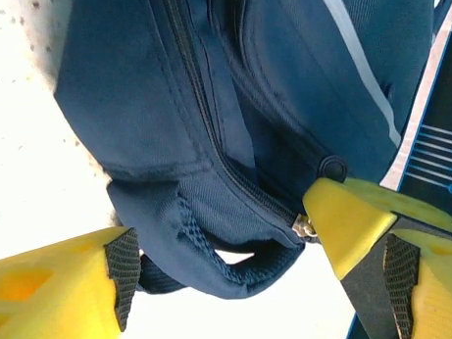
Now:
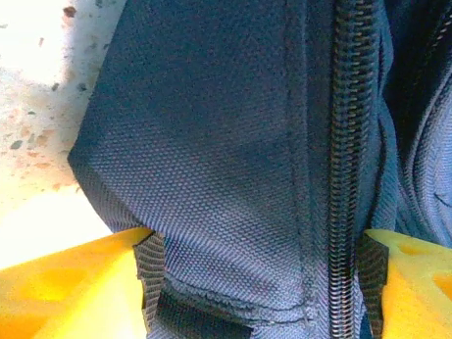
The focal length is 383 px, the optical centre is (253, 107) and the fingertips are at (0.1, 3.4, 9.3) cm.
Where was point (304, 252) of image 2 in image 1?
[186, 124]
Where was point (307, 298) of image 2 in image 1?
[200, 155]
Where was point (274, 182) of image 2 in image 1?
[157, 82]
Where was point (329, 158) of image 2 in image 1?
[181, 53]
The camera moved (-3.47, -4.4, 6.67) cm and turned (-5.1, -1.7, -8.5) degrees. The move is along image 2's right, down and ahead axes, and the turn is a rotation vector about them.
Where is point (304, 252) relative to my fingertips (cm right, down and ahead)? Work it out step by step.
Same point in image 1: (186, 124)
Lens distortion: small
Corrected for the turn = (186, 124) rotated by (5.1, 1.7, 8.5) degrees = (198, 81)
Parallax in y = 81 - 252 = -171 px
Pixels from centre = 81 - 107 = -26 px
Depth = (focal length * move down - pixels from centre * move ahead) / parallax = (383 * (-4.4) - (-26) * 6.67) / (-171) = (-1685.2 - (-173.42)) / (-171) = -1511.78 / (-171) = 8.8 cm
Right of the camera = (x - centre x) * depth / focal length = (304 - 253) * 8.8 / 383 = 1.2 cm
Down from the camera = (y - centre y) * depth / focal length = (252 - 107) * 8.8 / 383 = 3.3 cm
Offset = (right, down, depth) - fingertips = (1.2, 3.3, 8.8) - (0.1, 3.4, 9.3) = (1.1, -0.1, -0.5) cm
Is that point where the fingertips would close? yes
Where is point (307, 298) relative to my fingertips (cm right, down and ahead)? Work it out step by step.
Same point in image 1: (200, 155)
Lens distortion: small
Corrected for the turn = (200, 155) rotated by (5.1, 1.7, 8.5) degrees = (208, 113)
Parallax in y = 113 - 298 = -185 px
Pixels from centre = 113 - 107 = 6 px
Depth = (focal length * move down - pixels from centre * move ahead) / parallax = (383 * (-4.4) - 6 * 6.67) / (-185) = (-1685.2 - 40.02) / (-185) = -1725.22 / (-185) = 9.3 cm
Right of the camera = (x - centre x) * depth / focal length = (307 - 253) * 9.3 / 383 = 1.3 cm
Down from the camera = (y - centre y) * depth / focal length = (298 - 107) * 9.3 / 383 = 4.6 cm
Offset = (right, down, depth) - fingertips = (1.3, 4.6, 9.3) - (0.1, 3.4, 9.3) = (1.2, 1.2, 0.0) cm
Is that point where the fingertips would close? maybe
